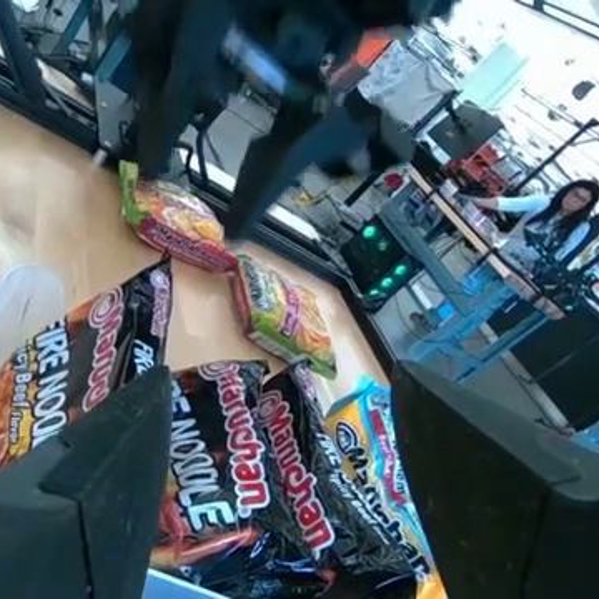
Tell me if the tool tip is pointed at the packet near (94, 350) with no more than 2 inches of miss.
(A) No (B) Yes

(A) No

Looking at this photo, what's the depth of the packet near (94, 350)?
(A) 9.4 inches (B) 4.8 inches

(A) 9.4 inches

